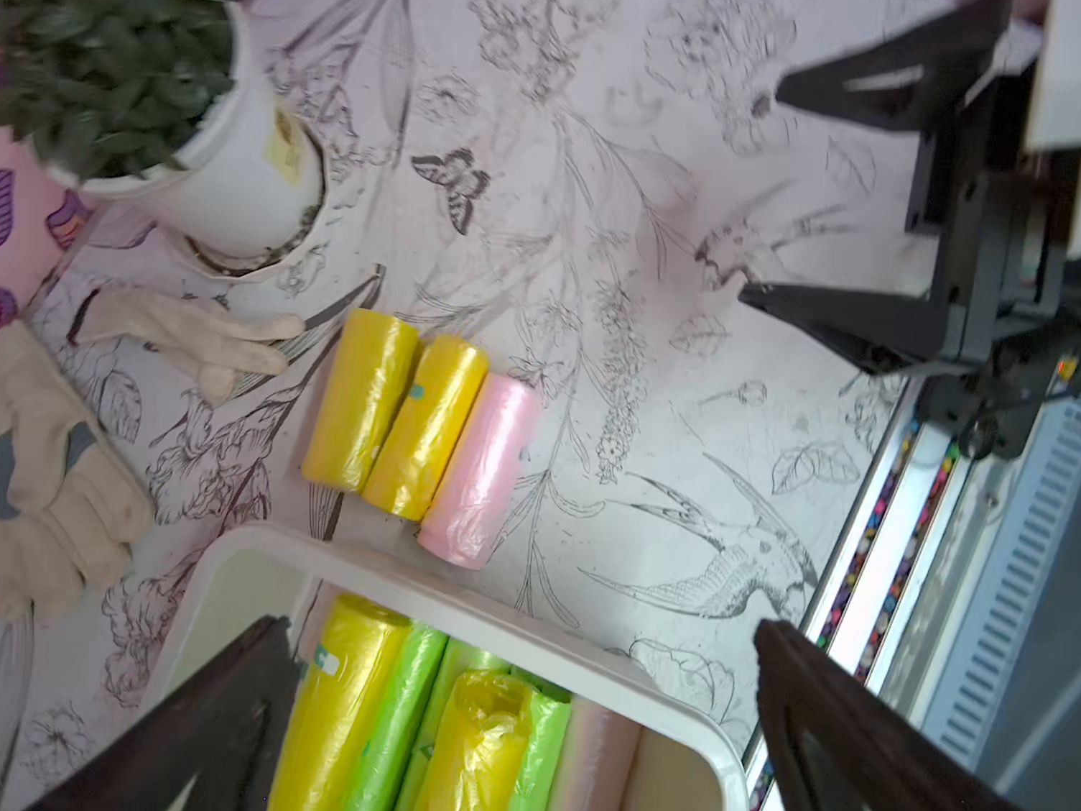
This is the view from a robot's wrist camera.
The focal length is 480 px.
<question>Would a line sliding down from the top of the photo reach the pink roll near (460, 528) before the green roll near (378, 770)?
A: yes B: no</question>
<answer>A</answer>
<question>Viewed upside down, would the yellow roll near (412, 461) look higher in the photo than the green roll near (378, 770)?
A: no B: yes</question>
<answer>A</answer>
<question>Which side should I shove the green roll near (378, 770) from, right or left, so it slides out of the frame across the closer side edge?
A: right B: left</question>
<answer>A</answer>
